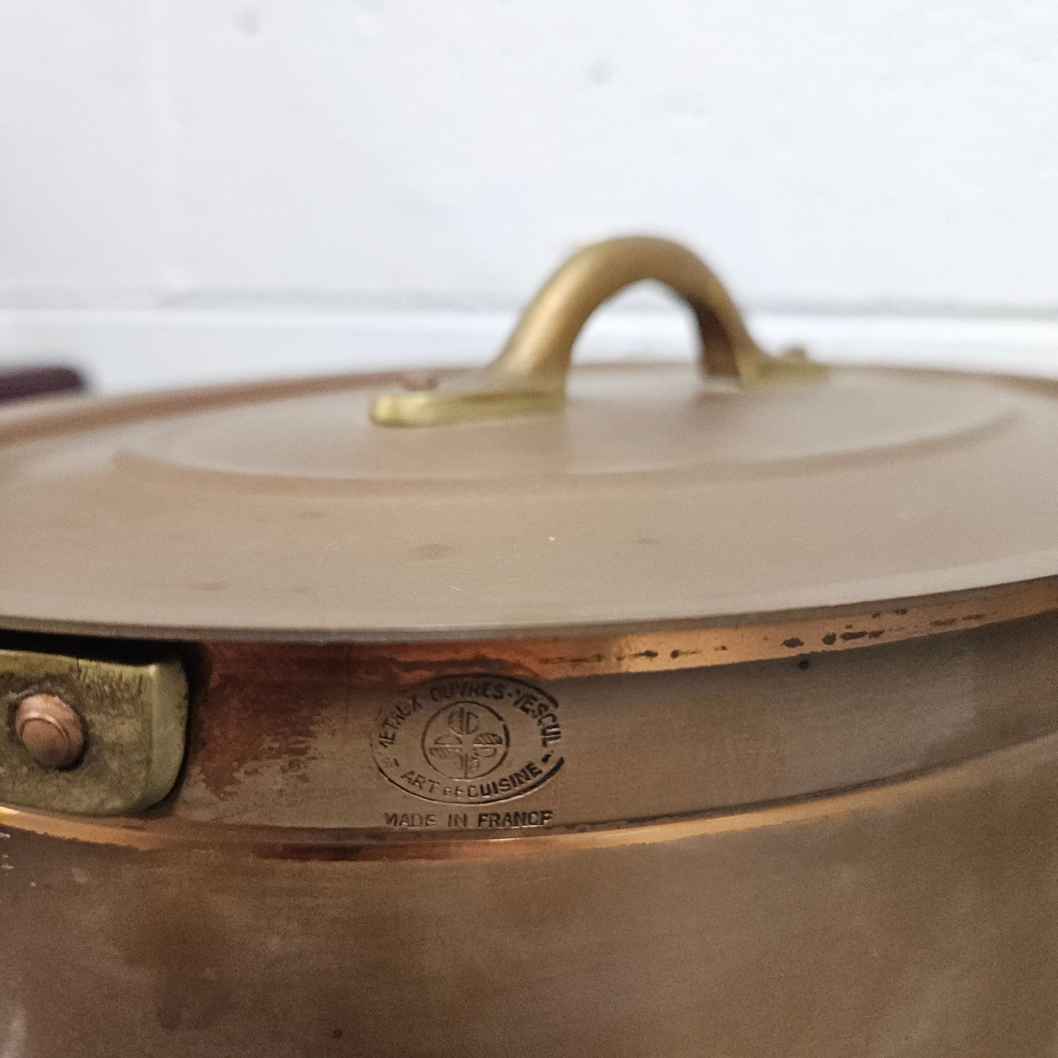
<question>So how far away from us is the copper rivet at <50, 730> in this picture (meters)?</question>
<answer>0.182 m</answer>
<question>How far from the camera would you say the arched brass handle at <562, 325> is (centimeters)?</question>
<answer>28.3 cm</answer>
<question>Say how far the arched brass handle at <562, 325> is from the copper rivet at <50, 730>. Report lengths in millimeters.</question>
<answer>131 mm</answer>
